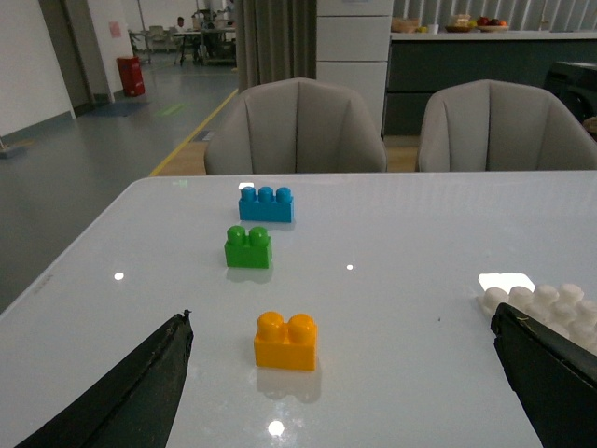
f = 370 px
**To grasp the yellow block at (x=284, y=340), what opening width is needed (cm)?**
6.4

